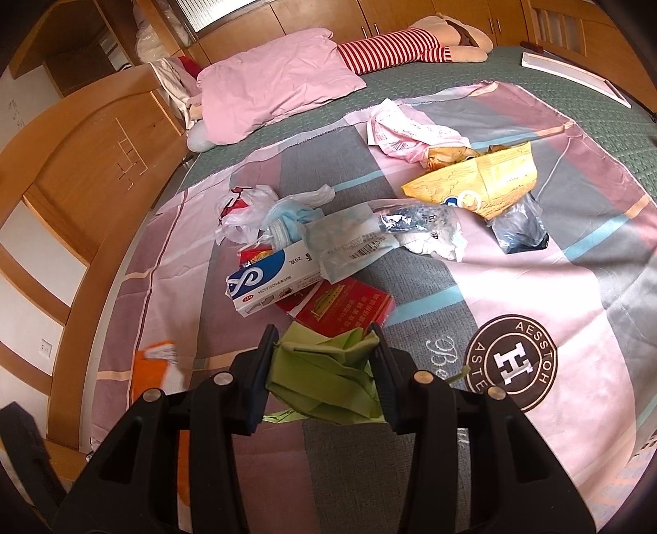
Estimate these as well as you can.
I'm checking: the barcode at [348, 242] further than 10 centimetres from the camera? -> Yes.
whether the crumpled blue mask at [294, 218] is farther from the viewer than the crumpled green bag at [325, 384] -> Yes.
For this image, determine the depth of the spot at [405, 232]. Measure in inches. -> 7.7 inches.
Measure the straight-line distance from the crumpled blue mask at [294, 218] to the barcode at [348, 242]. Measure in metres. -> 0.069 metres.
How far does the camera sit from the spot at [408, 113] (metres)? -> 0.398 metres.
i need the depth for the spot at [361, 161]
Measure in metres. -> 0.350 metres.
